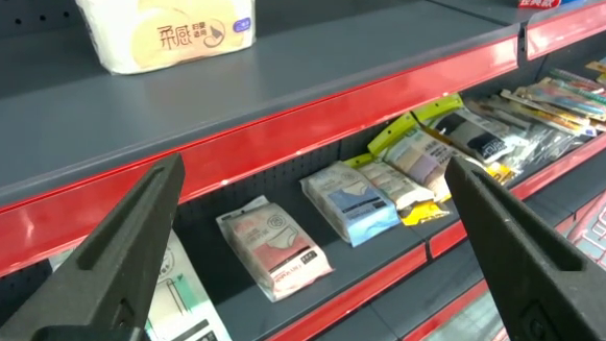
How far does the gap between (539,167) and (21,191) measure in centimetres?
99.6

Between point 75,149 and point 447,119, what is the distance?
32.05 inches

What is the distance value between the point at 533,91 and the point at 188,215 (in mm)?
1071

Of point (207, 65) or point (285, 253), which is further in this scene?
point (285, 253)

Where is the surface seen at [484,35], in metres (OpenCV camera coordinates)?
(0.204, -0.151, 0.395)

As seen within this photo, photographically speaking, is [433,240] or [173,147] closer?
[173,147]

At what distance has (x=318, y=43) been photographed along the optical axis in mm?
384

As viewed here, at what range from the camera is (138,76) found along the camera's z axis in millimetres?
330

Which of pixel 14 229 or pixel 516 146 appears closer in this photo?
pixel 14 229

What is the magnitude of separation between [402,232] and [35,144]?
0.634m

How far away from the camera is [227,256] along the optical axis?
0.672 m

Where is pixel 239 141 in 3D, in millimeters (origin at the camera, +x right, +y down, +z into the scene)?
(-52, -23, 277)

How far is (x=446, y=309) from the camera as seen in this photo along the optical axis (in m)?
1.004

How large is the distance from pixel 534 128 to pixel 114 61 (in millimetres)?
937

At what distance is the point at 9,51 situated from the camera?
37.5 centimetres

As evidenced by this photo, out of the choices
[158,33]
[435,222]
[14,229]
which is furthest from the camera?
[435,222]

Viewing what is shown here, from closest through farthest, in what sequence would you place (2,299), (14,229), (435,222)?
(14,229)
(2,299)
(435,222)

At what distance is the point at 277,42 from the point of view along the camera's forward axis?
38.9 centimetres

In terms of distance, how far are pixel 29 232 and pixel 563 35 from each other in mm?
625

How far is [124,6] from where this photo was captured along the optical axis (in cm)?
29.2

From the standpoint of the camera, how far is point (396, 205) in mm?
716

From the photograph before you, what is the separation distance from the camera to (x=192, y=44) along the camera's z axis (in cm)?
33.9

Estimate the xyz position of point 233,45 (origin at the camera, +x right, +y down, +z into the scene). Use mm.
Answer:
(-74, -132, 362)
